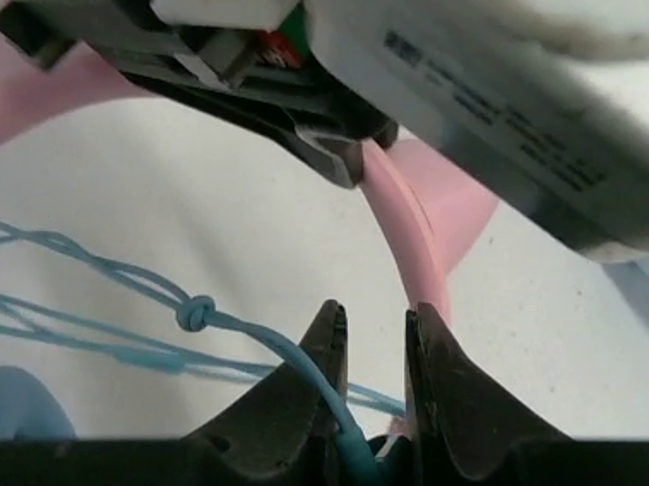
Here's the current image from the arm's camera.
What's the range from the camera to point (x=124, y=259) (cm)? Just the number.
40.2

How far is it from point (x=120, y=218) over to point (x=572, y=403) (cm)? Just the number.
30.6

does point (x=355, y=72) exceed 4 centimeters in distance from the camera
Yep

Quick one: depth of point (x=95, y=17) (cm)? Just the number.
12.4

